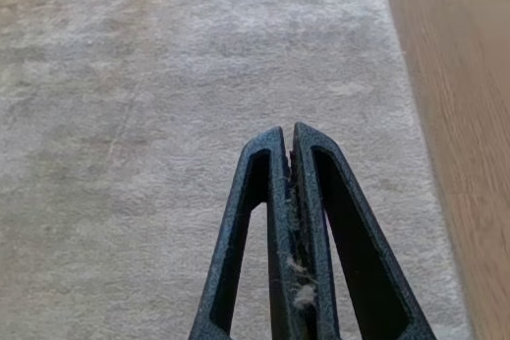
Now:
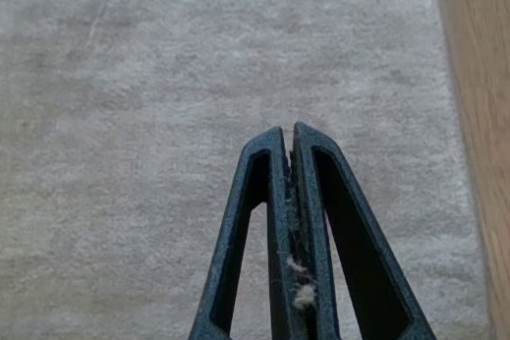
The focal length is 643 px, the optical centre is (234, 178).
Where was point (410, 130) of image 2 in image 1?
[400, 230]
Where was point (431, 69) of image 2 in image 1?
[417, 177]
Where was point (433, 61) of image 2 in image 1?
[418, 170]
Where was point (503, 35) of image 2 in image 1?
[480, 148]
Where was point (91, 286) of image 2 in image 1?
out of view
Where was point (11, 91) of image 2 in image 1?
[36, 200]
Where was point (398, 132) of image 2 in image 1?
[389, 232]
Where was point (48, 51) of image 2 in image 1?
[71, 165]
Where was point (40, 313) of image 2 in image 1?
out of view
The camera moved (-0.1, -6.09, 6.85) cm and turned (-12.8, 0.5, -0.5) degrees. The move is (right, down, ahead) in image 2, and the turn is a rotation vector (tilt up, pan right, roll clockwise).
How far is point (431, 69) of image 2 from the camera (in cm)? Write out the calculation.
Same point in image 1: (417, 177)
Lens distortion: small
With the camera's turn undone = (417, 177) rotated by (12.8, -0.5, 0.5) degrees = (416, 33)
Parallax in y = 33 - 69 = -36 px
Pixels from centre = 33 - 178 = -145 px
Depth = (focal length * move down - pixels from centre * move ahead) / parallax = (643 * (-6.09) - (-145) * 6.85) / (-36) = (-3915.87 - (-993.25)) / (-36) = -2922.62 / (-36) = 81.2 cm
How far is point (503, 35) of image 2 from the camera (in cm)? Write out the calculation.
Same point in image 1: (480, 148)
Lens distortion: small
With the camera's turn undone = (480, 148) rotated by (12.8, -0.5, 0.5) degrees = (483, 3)
Parallax in y = 3 - 35 = -32 px
Pixels from centre = 3 - 178 = -175 px
Depth = (focal length * move down - pixels from centre * move ahead) / parallax = (643 * (-6.09) - (-175) * 6.85) / (-32) = (-3915.87 - (-1198.75)) / (-32) = -2717.12 / (-32) = 84.9 cm
